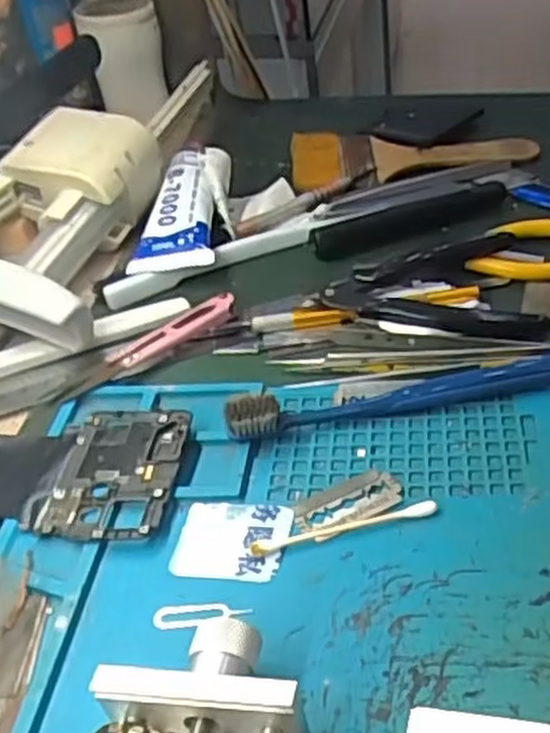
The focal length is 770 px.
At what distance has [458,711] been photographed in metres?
0.216

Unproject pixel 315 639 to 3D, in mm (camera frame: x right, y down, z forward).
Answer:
(14, 91, 248)

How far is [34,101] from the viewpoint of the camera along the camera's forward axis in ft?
1.856

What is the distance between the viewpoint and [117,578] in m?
0.281

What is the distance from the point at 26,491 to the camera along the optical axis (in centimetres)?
32.1

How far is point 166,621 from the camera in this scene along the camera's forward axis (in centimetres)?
26.4

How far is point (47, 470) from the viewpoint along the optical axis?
1.071 feet

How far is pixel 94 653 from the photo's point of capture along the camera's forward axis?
25.8 cm

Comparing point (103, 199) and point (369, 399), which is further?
point (103, 199)

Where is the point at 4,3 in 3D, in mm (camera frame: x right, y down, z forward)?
(-158, -217, 542)

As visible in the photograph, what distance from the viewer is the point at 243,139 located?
0.590 meters

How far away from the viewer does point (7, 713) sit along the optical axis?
0.246 metres

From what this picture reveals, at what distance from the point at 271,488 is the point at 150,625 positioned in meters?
0.072

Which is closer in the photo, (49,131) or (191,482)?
(191,482)

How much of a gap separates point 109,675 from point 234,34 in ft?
1.626

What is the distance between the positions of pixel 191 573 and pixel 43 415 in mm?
124

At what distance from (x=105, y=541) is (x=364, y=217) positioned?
24.2 centimetres

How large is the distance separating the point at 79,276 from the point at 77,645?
0.260 metres

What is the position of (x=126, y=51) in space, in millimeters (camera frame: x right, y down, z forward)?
(-91, -202, 562)

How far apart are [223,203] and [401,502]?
0.247m
